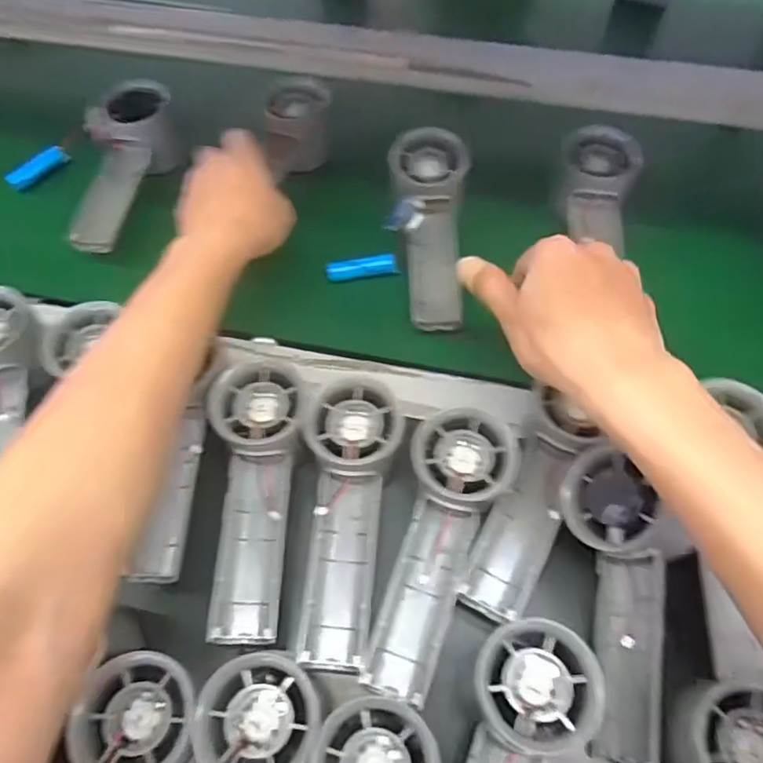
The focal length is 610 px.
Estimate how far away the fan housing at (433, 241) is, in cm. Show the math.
Edges: (427, 126), (427, 332)
True size ≈ 15.6 cm
Size in the image = 332 - 126 = 206 px
Distance = focal length × true size / size in the image = 610 × 15.6 / 206 = 46.2 cm
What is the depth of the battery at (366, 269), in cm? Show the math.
Edges: (325, 272), (397, 262)
True size ≈ 5.6 cm
Size in the image = √((397 - 325)² + (272 - 262)²) = 73 px
Distance = focal length × true size / size in the image = 610 × 5.6 / 73 = 46.8 cm
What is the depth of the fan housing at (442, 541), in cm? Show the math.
Edges: (480, 412), (370, 690)
True size ≈ 16.4 cm
Size in the image = √((480 - 370)² + (690 - 412)²) = 299 px
Distance = focal length × true size / size in the image = 610 × 16.4 / 299 = 33.5 cm
